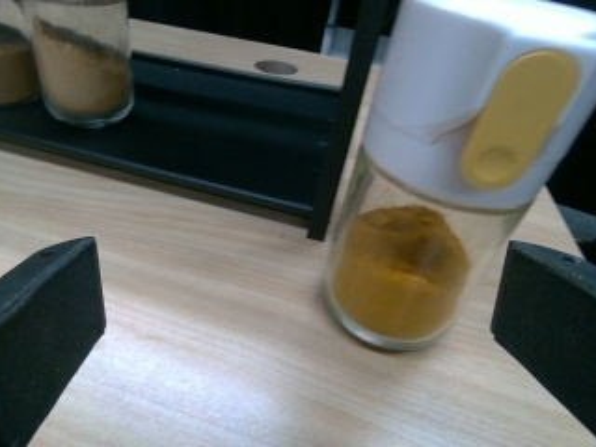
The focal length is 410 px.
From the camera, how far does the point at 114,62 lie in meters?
0.212

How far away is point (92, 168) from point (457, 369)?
0.645 ft

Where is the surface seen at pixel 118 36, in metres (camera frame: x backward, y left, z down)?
(-0.208, 0.097, -0.101)

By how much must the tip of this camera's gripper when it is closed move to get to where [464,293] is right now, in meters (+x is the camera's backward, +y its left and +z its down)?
(-0.021, -0.054, 0.016)

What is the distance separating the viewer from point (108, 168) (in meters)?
0.212

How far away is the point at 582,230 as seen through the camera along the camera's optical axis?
110.6cm

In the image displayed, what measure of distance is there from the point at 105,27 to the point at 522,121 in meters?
0.199

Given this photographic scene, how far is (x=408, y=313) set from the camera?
0.133 metres

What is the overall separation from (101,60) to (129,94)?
2.9 centimetres

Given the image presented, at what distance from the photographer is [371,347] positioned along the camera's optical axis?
148mm

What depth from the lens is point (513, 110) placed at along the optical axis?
9.1 centimetres

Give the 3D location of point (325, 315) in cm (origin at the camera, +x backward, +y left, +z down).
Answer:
(-15.6, -1.0, 3.5)

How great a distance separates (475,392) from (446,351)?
0.054 ft

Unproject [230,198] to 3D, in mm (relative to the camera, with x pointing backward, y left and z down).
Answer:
(-200, 34, -13)

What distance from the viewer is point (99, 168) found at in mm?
211

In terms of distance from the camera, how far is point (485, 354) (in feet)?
0.505

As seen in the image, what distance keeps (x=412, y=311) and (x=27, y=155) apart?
21.5 centimetres

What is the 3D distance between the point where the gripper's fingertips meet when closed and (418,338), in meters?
0.061

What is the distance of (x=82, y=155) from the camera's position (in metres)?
0.205

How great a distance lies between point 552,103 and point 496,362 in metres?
0.099
